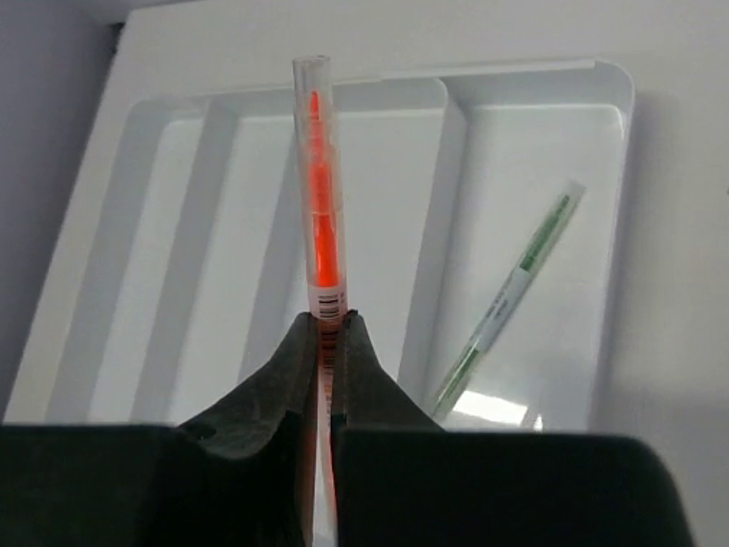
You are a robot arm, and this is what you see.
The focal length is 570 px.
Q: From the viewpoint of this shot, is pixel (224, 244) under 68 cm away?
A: Yes.
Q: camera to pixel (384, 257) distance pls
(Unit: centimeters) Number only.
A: 33.7
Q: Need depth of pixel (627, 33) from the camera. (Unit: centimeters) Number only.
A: 30.7
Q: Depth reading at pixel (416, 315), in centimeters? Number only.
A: 29.8
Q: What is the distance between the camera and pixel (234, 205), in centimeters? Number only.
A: 40.1
